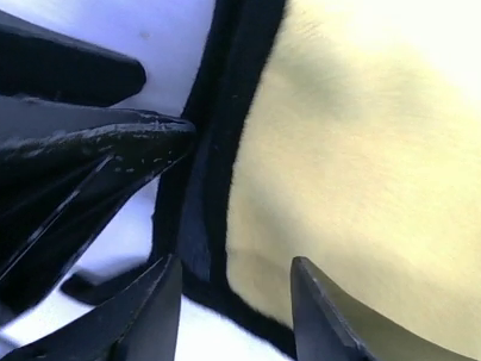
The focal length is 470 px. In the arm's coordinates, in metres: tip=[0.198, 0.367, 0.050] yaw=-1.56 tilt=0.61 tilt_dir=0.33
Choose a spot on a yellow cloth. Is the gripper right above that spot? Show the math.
Yellow cloth: at (424, 154)
Where the gripper would land: (253, 234)
Offset right in the picture ≈ 0.059 m
Offset up in the picture ≈ 0.033 m
Picture right, in the arm's axes = (cos(yaw), sin(yaw)) = (cos(-1.56), sin(-1.56)) = (0.011, -1.000)
Picture up, in the arm's axes = (-sin(yaw), cos(yaw)) = (1.000, 0.011)
Move = offset right · picture right + offset up · picture up = 0.059 · (0.011, -1.000) + 0.033 · (1.000, 0.011) = (0.034, -0.059) m
Target = tip + move = (0.198, 0.367) + (0.034, -0.059) = (0.232, 0.308) m
Length of the move = √(0.034² + (-0.059)²) = 0.068 m
Lined up (within 0.02 m)? 0.068 ≥ 0.02, so no
